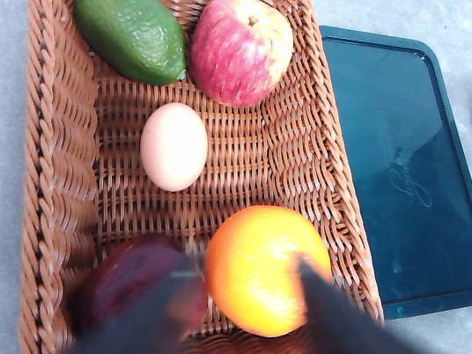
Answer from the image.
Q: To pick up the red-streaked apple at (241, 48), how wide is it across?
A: 66 mm
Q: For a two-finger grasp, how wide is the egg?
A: 42 mm
